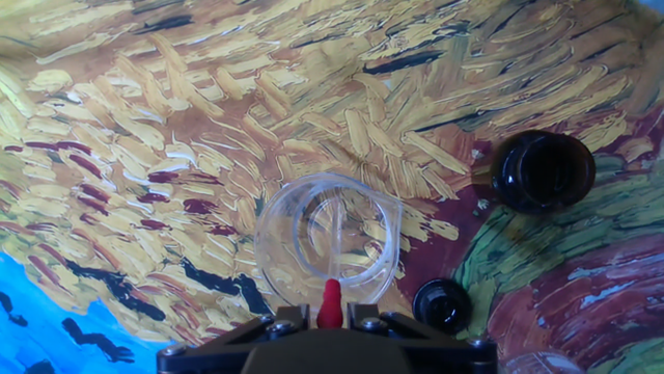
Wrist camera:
Check whether the dark brown open bottle measures more than 1 in from side to side.
[A] No
[B] Yes
B
